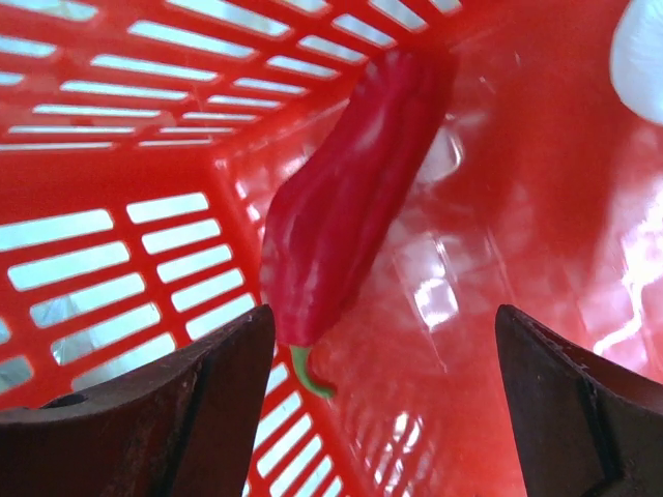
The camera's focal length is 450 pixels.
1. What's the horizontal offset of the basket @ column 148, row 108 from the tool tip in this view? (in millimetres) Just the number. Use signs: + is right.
-83
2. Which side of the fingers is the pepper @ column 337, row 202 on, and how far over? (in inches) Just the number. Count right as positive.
-0.8
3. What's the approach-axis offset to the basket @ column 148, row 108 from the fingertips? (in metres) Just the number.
0.059
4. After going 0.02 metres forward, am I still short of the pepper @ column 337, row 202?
Yes
